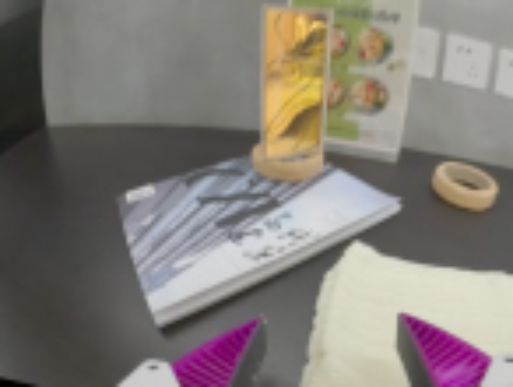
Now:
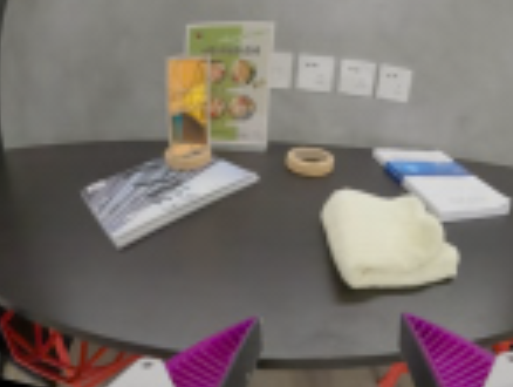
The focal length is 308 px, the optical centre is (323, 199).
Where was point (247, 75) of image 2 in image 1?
[380, 51]
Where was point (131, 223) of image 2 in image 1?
[187, 275]
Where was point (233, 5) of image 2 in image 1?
out of view
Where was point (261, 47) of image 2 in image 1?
[402, 14]
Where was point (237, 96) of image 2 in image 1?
[363, 79]
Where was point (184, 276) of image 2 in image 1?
out of view
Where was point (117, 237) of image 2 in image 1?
[160, 304]
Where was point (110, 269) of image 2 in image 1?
hidden
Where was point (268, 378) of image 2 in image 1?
out of view
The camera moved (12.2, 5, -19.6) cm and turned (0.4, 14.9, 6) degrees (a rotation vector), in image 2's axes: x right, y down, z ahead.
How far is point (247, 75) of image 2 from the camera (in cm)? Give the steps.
In image 1: (380, 51)
Lens distortion: too large to triangulate
Estimated depth ≈ 64.8 cm
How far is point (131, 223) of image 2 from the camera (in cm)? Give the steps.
In image 1: (187, 275)
Lens distortion: too large to triangulate
Estimated depth ≈ 40.4 cm
